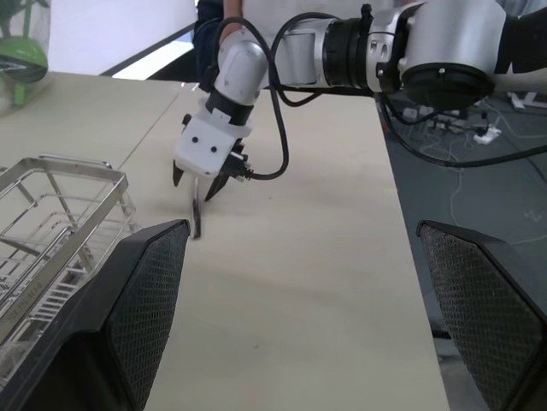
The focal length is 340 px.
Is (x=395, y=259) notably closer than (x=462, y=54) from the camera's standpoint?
No

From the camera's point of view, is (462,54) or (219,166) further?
(219,166)

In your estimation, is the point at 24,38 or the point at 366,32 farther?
the point at 24,38

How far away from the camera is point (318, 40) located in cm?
29.8

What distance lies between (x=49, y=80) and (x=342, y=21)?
60.1 cm

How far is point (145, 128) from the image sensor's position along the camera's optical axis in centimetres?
55.8

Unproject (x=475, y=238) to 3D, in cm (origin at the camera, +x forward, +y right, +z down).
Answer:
(7.8, 4.7, 0.7)

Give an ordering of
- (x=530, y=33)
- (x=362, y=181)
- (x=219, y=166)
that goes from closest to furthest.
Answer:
(x=530, y=33)
(x=219, y=166)
(x=362, y=181)

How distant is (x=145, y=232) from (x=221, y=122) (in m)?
0.270

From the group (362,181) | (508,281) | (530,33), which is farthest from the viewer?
(362,181)

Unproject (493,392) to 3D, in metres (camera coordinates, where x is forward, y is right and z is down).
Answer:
(0.068, 0.045, 0.038)

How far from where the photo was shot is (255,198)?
425mm

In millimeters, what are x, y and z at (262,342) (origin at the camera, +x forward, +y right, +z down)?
(288, -9, 115)

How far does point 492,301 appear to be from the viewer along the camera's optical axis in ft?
0.224

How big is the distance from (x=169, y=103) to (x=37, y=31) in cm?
24.9

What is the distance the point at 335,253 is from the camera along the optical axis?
0.366m

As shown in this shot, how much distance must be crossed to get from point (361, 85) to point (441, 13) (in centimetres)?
8.0

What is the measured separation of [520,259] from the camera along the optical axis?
7.0 cm

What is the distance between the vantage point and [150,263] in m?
0.073

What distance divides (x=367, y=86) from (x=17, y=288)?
1.028 ft

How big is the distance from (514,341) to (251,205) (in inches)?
14.19

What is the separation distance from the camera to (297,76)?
322 mm

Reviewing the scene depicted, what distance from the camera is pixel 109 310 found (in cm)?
5.8
